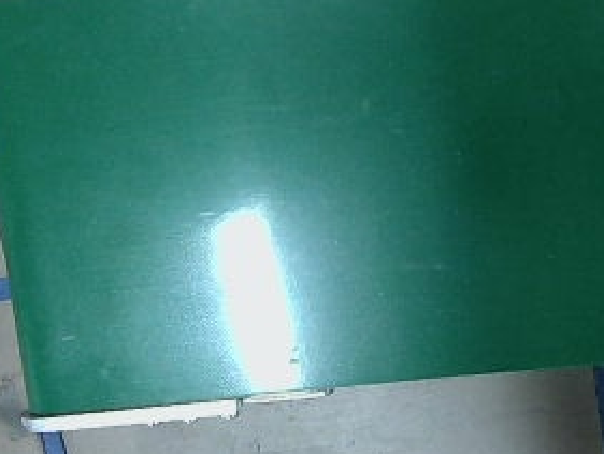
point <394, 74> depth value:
0.347m
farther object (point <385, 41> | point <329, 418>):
point <329, 418>
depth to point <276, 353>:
0.365m
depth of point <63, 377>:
0.377m
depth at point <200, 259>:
0.365m
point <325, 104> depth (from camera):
0.352m
